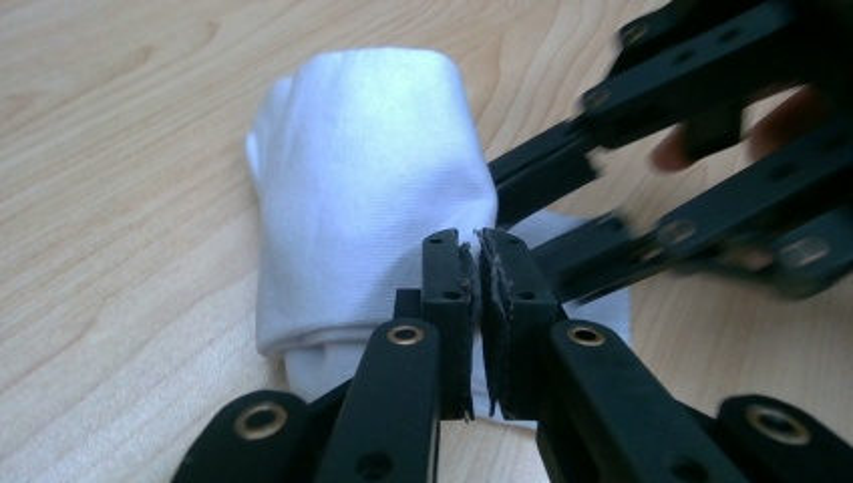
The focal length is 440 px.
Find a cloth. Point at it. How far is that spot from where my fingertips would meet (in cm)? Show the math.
Where the fingertips would meet: at (464, 270), depth ~ 11.4 cm
Cloth: at (371, 178), depth ~ 9.6 cm
Ahead = object depth - fingertip depth = 9.6 - 11.4 = -1.8 cm
Right of the fingertips ~ -2.2 cm
Down from the fingertips ~ -2.1 cm
Total distance = sqrt(ahead**2 + right**2 + down**2) = sqrt((-1.8)**2 + (-2.2)**2 + (-2.1)**2) = 3.5 cm
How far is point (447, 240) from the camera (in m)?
0.092
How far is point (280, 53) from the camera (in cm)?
20.5
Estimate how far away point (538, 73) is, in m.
0.241
